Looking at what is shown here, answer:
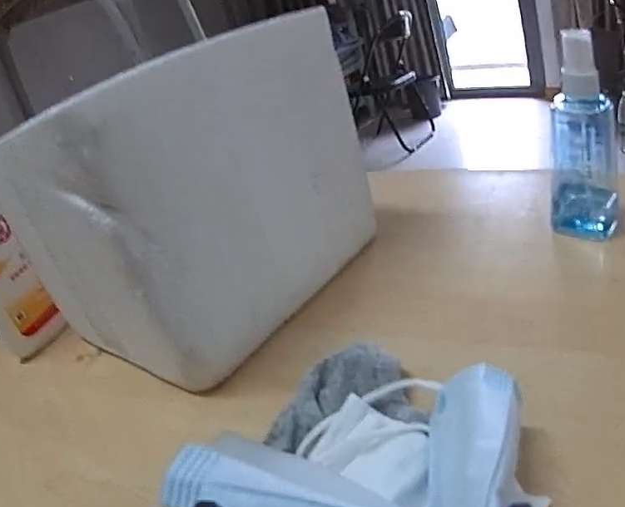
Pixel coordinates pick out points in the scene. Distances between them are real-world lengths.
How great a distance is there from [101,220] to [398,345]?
0.495 ft

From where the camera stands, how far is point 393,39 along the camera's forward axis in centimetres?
258.0

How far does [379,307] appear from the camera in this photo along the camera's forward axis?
278 mm

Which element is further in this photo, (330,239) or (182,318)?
(330,239)

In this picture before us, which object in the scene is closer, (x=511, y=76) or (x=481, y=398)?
(x=481, y=398)

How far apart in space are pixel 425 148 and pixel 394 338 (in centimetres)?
263.6

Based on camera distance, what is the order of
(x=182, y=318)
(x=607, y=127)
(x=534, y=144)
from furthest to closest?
(x=534, y=144) → (x=607, y=127) → (x=182, y=318)

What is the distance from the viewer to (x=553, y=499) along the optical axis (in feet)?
0.485

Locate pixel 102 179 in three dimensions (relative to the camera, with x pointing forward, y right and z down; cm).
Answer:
(19.7, -8.5, -3.4)

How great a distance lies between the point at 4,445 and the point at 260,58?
0.911 ft

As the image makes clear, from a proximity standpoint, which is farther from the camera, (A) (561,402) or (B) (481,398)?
(A) (561,402)

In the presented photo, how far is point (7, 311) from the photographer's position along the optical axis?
0.344m

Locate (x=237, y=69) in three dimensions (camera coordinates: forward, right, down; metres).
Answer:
(0.240, -0.037, -0.092)

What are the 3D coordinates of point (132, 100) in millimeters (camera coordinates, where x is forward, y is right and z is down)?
(201, -75, -68)

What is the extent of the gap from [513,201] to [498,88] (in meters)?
3.429

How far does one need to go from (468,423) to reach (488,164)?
95.44 inches

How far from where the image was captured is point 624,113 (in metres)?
2.160

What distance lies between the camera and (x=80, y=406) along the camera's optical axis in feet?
0.924

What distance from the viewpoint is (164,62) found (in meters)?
0.209

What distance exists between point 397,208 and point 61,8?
2.943 meters

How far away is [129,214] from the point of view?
0.682 ft

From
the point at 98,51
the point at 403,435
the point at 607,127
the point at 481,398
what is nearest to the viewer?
the point at 481,398

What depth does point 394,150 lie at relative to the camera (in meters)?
2.814
